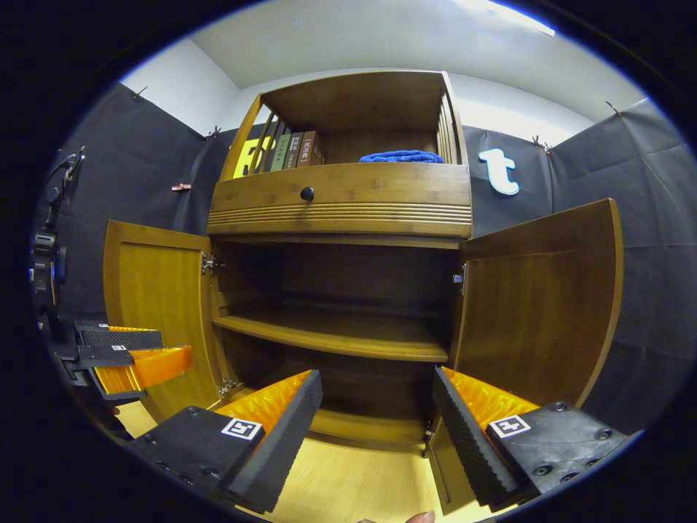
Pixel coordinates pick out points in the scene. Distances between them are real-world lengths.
Determine the distance from the spot at (253, 349) to the spot at (406, 105). Reply in plain English. Straight-line distance, the spot at (253, 349) to the spot at (406, 105): 94.5 cm.
Tell me how far into the scene the spot at (253, 349) sits, measured from the camera. Use a full sentence. The spot at (253, 349) is at a depth of 60.3 cm.
What's the depth of the spot at (282, 338) in this frame? Use a full sentence. The z-distance from the camera to the spot at (282, 338) is 40.5 cm.
how far is the spot at (237, 358) from the spot at (414, 99) in real life
Use a full sentence. Between the spot at (414, 99) and the spot at (237, 358), the distance is 96.4 cm.
What's the distance from my viewpoint to the spot at (237, 358)? Use a full sentence. The camera sees the spot at (237, 358) at a depth of 52.7 cm.
Could you estimate how far the spot at (414, 99) is from the camera? Use a full sentence. The spot at (414, 99) is at a depth of 50.6 cm.
Depth of the spot at (391, 177) from the viewer? Use a full sentence. The camera's distance to the spot at (391, 177) comes out to 35.2 cm.
What depth would a depth sensor at the camera report for the spot at (486, 375)? Use a full sentence. In camera coordinates, the spot at (486, 375) has a depth of 19.9 cm.
